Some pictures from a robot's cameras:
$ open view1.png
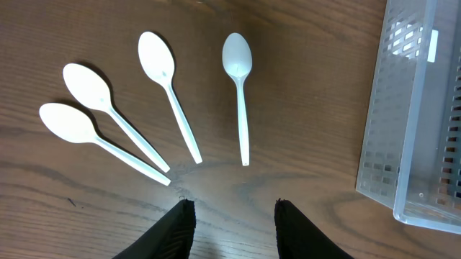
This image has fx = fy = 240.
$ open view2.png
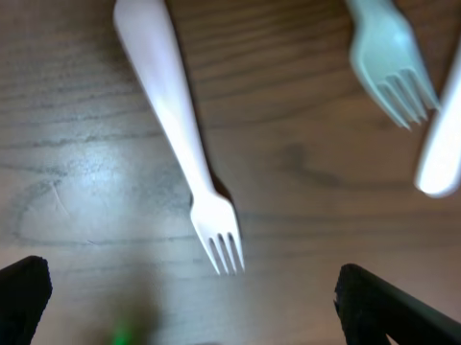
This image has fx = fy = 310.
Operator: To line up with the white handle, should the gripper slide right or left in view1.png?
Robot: Left.
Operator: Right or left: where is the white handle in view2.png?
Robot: Right.
